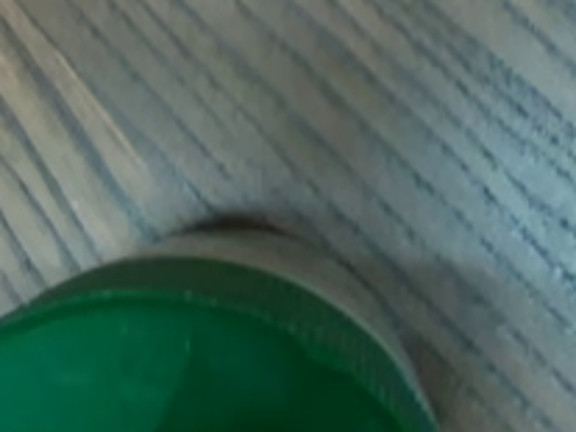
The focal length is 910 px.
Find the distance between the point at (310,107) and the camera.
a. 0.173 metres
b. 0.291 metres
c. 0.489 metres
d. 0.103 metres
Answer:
a
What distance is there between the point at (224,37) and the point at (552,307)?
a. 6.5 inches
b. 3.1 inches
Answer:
b
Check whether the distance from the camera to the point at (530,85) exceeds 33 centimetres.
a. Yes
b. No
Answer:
b
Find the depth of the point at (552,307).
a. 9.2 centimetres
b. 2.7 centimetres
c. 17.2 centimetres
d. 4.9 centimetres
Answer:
c
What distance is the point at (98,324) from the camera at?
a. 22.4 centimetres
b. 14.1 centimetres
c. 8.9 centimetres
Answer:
c
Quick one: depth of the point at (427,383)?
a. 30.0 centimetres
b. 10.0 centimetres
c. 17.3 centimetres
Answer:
c
